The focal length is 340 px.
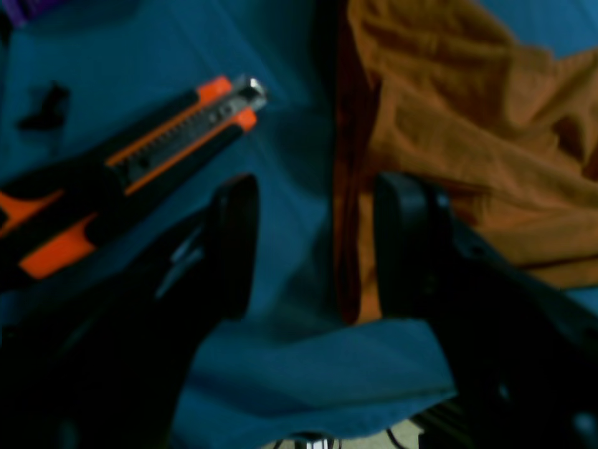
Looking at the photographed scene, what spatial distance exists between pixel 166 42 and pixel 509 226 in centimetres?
25.5

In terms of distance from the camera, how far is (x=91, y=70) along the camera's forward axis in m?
0.176

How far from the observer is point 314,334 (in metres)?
0.195

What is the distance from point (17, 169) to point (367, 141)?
179 millimetres

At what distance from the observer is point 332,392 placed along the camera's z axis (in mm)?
194

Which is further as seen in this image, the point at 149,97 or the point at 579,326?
the point at 149,97

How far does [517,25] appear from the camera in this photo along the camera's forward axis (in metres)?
0.271

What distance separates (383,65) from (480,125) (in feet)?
0.292

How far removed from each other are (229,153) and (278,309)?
0.298 feet

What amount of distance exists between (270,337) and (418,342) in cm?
9.8

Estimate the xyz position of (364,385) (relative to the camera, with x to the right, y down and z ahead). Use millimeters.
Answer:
(40, 97, 201)

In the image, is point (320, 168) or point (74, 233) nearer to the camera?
point (74, 233)

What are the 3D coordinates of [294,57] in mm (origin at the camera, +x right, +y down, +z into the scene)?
(-2, -102, 209)

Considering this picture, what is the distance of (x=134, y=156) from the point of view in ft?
0.538

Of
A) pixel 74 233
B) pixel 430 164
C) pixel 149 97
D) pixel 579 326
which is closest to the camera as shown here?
pixel 579 326

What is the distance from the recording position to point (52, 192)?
150mm

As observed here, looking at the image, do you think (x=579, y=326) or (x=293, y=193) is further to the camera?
(x=293, y=193)

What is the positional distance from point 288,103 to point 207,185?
0.229 ft

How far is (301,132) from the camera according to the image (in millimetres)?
206

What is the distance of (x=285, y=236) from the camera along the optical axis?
19.7cm

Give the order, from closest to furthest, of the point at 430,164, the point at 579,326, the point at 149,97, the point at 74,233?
1. the point at 579,326
2. the point at 74,233
3. the point at 149,97
4. the point at 430,164

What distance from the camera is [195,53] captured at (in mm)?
191

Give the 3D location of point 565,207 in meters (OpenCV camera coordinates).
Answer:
(0.221, -0.014, 0.261)
